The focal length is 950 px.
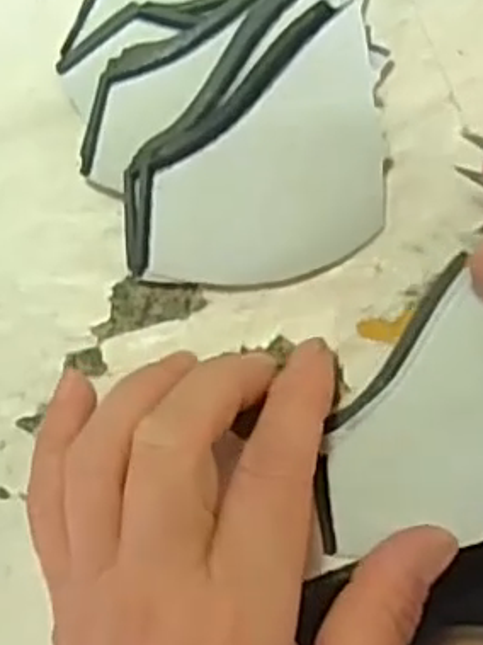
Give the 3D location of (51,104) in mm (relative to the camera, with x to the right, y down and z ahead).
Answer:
(-61, -70, 295)

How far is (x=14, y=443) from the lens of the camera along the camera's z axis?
0.997 ft

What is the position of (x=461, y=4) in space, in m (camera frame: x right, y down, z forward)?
(0.069, -0.100, 0.294)

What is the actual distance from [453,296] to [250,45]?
95mm

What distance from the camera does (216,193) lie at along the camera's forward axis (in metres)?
0.282

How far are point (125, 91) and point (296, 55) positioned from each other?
54 mm

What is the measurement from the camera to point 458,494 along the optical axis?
295mm

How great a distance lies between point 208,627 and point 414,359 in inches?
3.84

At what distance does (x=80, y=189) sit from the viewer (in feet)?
0.984

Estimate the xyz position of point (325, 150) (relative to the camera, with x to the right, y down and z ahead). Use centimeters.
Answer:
(2.5, -5.2, 28.4)

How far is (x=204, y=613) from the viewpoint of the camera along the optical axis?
25.1 centimetres

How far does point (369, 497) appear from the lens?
0.975ft

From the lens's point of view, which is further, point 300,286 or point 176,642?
point 300,286

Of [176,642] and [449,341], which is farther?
[449,341]

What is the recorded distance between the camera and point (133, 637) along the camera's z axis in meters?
0.254

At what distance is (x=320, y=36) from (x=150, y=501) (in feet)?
0.457

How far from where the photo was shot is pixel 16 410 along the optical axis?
0.304 metres

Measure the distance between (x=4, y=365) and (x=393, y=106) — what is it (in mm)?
148

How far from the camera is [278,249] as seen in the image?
289 millimetres

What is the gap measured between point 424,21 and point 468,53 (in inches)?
0.67
